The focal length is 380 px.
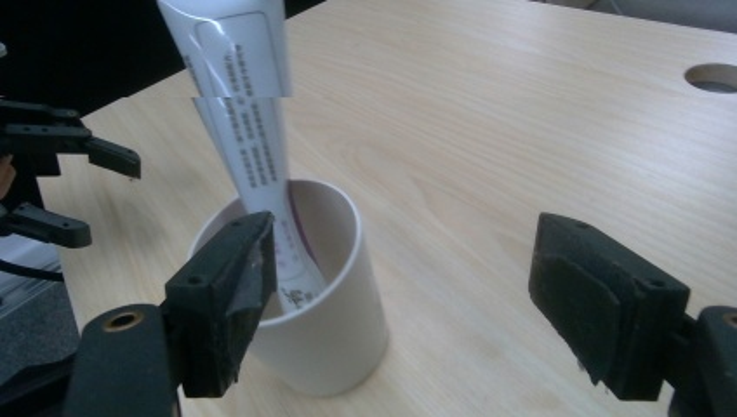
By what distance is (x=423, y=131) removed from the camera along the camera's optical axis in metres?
0.351

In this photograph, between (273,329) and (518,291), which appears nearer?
(273,329)

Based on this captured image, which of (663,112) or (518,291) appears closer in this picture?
(518,291)

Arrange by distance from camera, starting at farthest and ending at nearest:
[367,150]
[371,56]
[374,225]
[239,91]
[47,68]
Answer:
[47,68]
[371,56]
[367,150]
[374,225]
[239,91]

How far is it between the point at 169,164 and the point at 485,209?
32.2cm

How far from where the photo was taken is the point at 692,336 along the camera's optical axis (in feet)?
0.208

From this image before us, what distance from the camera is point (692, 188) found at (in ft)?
0.831

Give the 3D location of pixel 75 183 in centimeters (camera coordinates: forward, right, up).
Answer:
(40.5, -31.6, 2.7)

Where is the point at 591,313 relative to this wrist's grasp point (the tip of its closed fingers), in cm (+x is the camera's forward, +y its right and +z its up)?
(-3.7, 3.6, -1.5)

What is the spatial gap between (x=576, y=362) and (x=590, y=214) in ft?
0.346

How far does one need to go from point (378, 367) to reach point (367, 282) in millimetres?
73

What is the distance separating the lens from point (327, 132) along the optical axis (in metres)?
0.378

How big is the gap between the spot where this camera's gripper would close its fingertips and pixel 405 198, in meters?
0.187

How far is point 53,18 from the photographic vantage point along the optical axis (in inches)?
21.51

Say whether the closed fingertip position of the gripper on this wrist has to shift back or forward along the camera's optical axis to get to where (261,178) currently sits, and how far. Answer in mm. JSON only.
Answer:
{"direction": "forward", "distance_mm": 30}

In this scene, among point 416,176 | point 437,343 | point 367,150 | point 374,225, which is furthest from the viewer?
point 367,150

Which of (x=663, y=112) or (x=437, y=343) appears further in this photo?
(x=663, y=112)

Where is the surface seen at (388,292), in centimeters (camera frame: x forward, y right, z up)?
(24.3, 1.3, -5.4)

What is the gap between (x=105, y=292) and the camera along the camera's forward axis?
29.1cm

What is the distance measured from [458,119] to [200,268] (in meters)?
0.319

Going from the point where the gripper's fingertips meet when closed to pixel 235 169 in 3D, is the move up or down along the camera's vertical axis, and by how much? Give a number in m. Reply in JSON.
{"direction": "up", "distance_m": 0.021}

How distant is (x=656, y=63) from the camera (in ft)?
1.166

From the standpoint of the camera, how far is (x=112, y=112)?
0.508 m

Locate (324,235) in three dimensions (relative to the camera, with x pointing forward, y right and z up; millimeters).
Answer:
(194, -22, -14)

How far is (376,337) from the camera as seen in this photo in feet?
0.645

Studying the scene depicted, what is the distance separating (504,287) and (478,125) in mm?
166

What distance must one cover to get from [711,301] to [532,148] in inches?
6.05
